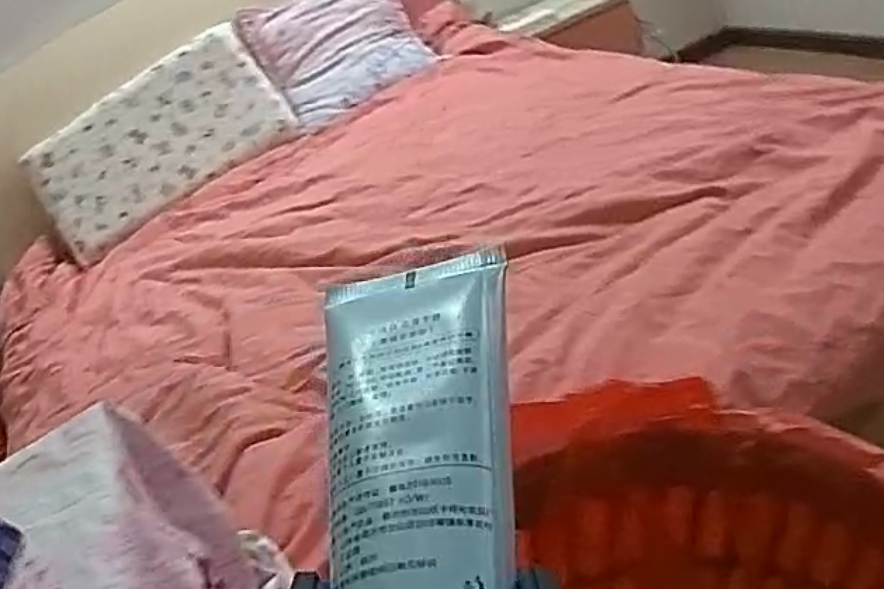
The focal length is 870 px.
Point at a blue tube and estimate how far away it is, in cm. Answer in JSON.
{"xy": [418, 345], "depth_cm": 14.1}
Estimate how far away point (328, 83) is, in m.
2.19
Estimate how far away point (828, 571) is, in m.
0.33
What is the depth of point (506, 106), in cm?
169.7
